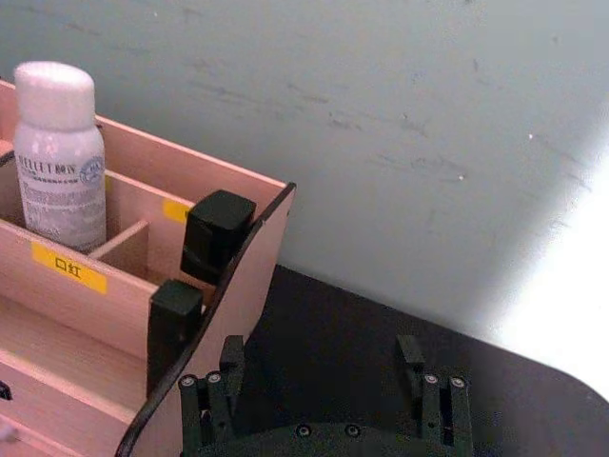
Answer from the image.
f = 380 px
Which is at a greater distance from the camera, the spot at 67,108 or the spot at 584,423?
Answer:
The farther one is the spot at 584,423.
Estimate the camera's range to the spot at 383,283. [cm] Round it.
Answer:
41 centimeters from the camera.
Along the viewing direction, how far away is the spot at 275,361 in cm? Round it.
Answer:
Roughly 31 centimeters from the viewpoint.
